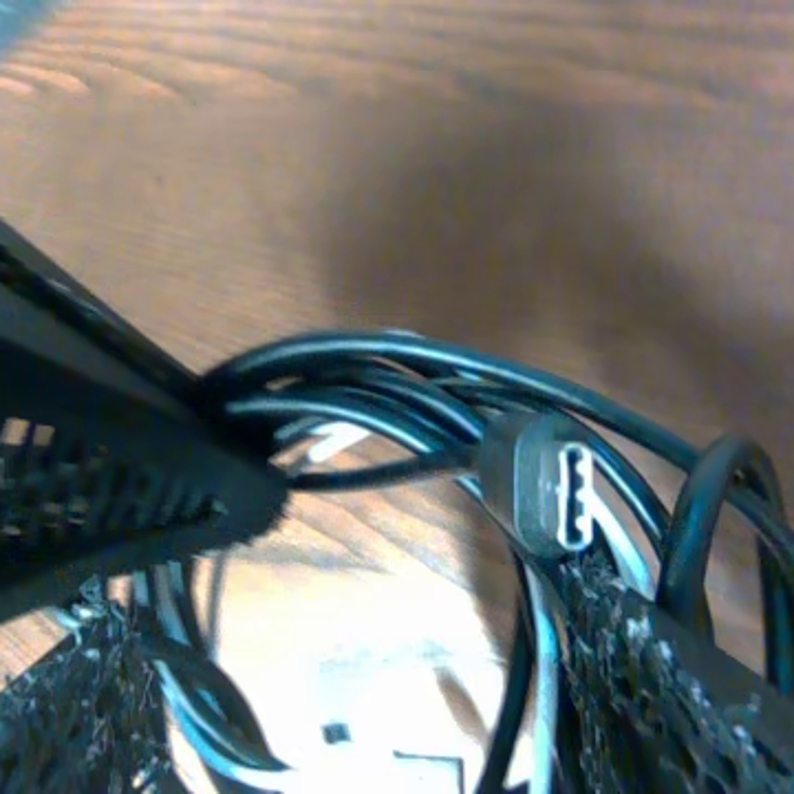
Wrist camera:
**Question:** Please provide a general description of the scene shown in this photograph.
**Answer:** A coiled bundle of dark cable with a connector at one end rests on a brown surface with a wood-grain pattern. A dark, slotted object extends in from the left, and rough, dark-textured gripper fingers appear in the lower corners. The area inside the coil is very brightly lit, while a soft shadow falls across the surface above it.

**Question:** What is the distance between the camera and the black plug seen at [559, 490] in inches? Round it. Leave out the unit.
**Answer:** 4

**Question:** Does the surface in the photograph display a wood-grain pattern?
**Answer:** Yes, the surface displays a visible wood-grain pattern.

